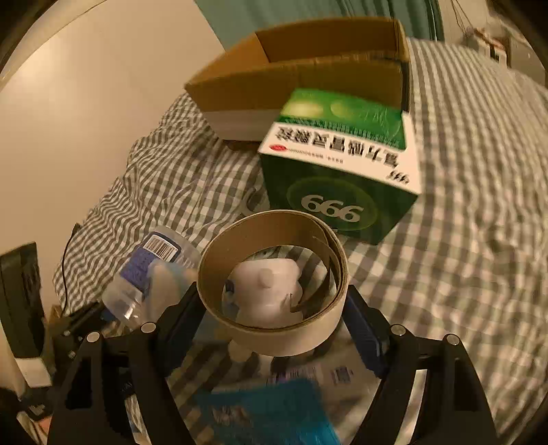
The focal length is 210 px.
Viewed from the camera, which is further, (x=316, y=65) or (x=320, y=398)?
(x=316, y=65)

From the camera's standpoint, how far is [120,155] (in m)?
0.394

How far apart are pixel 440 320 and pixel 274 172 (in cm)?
13.4

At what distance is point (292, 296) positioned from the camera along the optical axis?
0.125 m

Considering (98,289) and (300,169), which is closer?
(300,169)

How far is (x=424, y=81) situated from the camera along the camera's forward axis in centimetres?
18.9

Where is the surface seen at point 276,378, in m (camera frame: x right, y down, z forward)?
(0.002, 0.094, 0.108)

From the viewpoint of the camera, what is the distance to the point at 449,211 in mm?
121

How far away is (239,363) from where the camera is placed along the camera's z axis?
123mm

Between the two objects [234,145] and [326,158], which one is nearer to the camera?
[326,158]

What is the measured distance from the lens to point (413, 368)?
0.049 meters

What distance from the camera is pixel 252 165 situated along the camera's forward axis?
0.736 feet

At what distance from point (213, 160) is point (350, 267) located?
23.1cm

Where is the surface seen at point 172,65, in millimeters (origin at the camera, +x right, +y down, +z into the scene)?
(-282, -459, 406)

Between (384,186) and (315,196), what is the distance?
4.0 cm

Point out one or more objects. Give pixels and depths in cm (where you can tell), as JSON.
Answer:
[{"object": "wide brown cardboard ring", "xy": [274, 280]}, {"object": "teal blister pack", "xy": [263, 411]}, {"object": "open brown cardboard carton", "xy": [308, 68], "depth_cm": 11.0}]

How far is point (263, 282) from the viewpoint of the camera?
0.392 feet

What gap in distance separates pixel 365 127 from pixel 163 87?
1.874 feet
